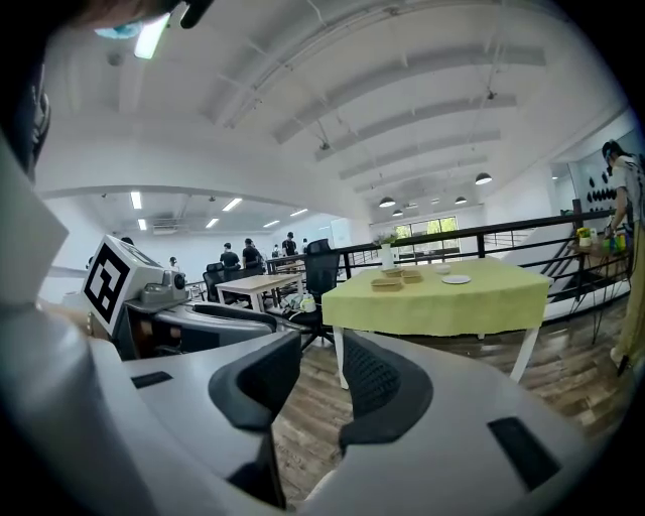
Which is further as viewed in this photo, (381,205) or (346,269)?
(381,205)

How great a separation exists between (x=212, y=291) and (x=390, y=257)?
2907 millimetres

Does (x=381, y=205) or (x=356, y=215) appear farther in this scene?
(x=356, y=215)

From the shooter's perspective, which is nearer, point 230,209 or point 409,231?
point 230,209

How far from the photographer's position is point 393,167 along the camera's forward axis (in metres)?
4.634

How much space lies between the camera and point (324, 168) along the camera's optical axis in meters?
4.569

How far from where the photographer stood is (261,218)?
5.976m

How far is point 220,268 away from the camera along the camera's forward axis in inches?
109.09

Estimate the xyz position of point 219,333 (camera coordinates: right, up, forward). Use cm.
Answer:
(-8.2, -6.4, 10.3)

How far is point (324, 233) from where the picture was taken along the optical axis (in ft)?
21.418

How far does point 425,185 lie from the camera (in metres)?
5.393

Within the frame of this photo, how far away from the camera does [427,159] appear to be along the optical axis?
13.322 ft

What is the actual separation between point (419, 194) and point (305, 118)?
583.1 centimetres

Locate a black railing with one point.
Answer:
(484, 237)

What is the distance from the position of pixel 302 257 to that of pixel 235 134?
9.006 ft

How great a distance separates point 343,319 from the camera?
0.815 metres

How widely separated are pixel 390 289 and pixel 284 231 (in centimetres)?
640.2

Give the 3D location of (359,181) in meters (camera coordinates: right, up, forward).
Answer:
(1.487, 2.793, 5.414)
